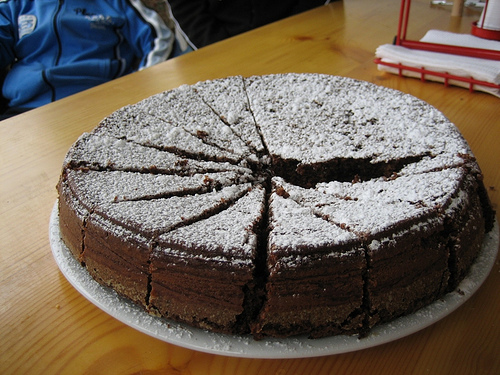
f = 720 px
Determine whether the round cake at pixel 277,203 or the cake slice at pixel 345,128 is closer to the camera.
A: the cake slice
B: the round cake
B
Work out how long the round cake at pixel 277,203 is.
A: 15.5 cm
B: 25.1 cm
B
